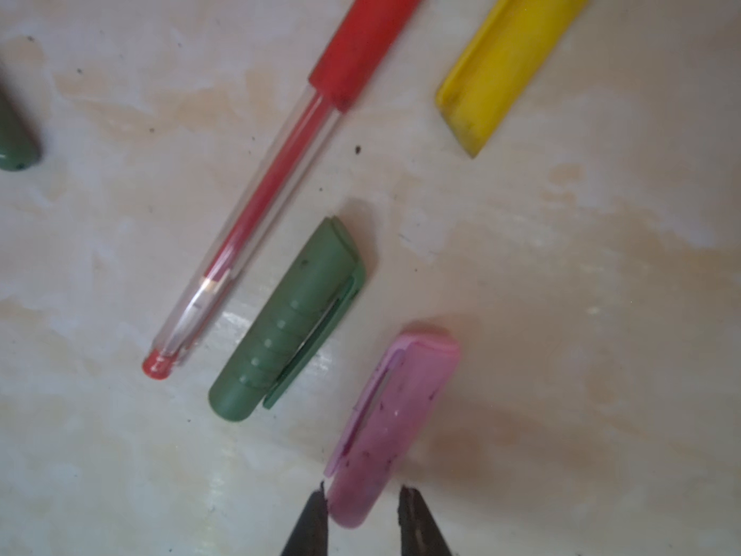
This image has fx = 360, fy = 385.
Sorting the dark green cap @ (x=288, y=327) and the yellow cap @ (x=506, y=62) by pixel x in descending order, which comes first, the yellow cap @ (x=506, y=62) or the dark green cap @ (x=288, y=327)? The yellow cap
If you widened the canvas to add room next to the dark green cap @ (x=288, y=327) on the side away from the yellow cap @ (x=506, y=62), which edge would you extend, right or left? Left
Rotating the picture 90 degrees counterclockwise, which would sit farther left, the yellow cap @ (x=506, y=62) or the red pen @ (x=256, y=205)? The yellow cap
If someone blew on the red pen @ (x=256, y=205) from the side facing the middle of the photo, which way would it drift in the image, right or left? Left
